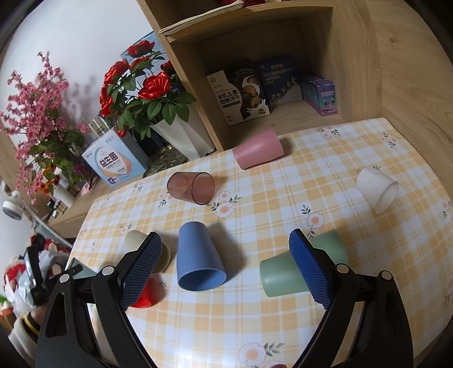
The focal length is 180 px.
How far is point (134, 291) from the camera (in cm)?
7.1
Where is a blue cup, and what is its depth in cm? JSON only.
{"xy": [200, 269], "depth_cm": 20.8}
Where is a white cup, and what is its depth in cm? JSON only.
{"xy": [134, 238], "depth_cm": 30.8}
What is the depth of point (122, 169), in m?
0.678
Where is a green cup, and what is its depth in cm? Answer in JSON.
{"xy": [280, 275], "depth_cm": 17.5}
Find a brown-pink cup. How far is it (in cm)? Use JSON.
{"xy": [262, 148], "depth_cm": 36.9}
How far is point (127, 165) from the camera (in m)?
0.663
